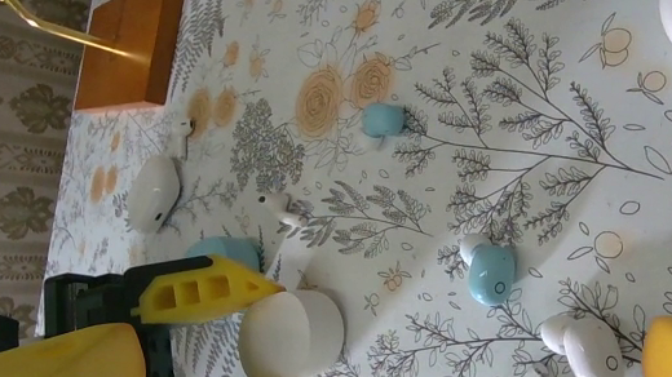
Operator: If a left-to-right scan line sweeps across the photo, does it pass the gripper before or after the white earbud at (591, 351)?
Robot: before
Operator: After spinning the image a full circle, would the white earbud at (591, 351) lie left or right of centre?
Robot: right
